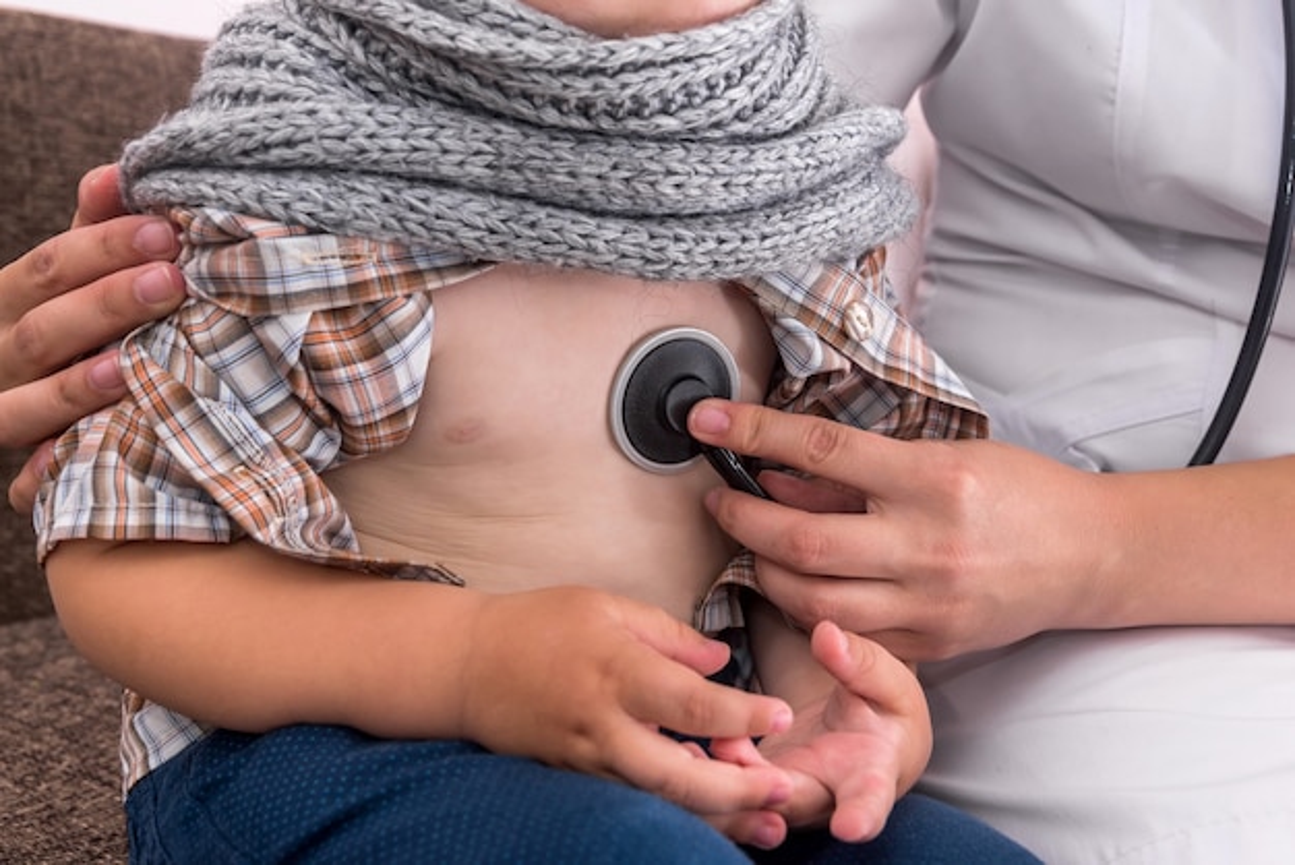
**Find the true width of the stethoscope chest piece.
a) 2 inches
b) 6 inches
c) 3 inches
d) 4 inches**
a

**How far is the stethoscope chest piece from me, looking through this camera?
a) 27 inches
b) 48 inches
c) 85 inches**
a

**Where along the depth axis is the plaid shirt, counting from the camera?
a) 74 inches
b) 15 inches
c) 26 inches
d) 44 inches**
c

